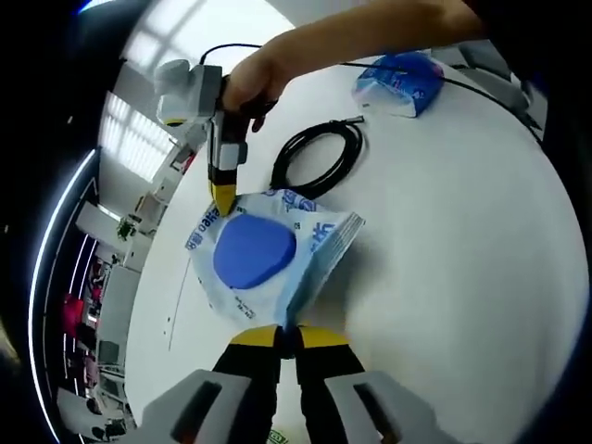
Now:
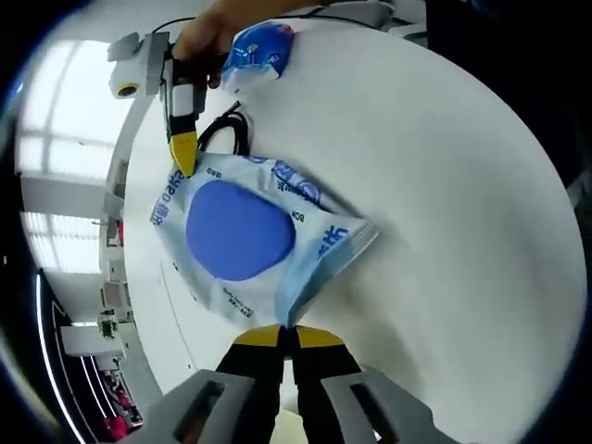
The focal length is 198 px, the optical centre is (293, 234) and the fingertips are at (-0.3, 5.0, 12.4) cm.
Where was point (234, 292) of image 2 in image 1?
[244, 299]
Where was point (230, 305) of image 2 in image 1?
[237, 309]
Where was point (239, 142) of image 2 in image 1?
[344, 159]
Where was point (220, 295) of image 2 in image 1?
[231, 302]
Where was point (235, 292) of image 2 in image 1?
[244, 299]
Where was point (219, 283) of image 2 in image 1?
[232, 292]
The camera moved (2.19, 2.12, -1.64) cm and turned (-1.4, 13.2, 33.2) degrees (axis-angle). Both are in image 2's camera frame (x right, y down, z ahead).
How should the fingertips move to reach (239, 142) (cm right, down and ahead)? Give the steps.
In image 1: (344, 159)
Lens distortion: too large to triangulate
Depth ≈ 21.5 cm
Right of the camera ≈ -6.5 cm
Down from the camera ≈ -11.2 cm
Offset = (right, down, depth) - fingertips = (-6.5, -11.2, 21.5) - (-0.3, 5.0, 12.4) = (-6.2, -16.2, 9.1) cm
Between the fingers? no
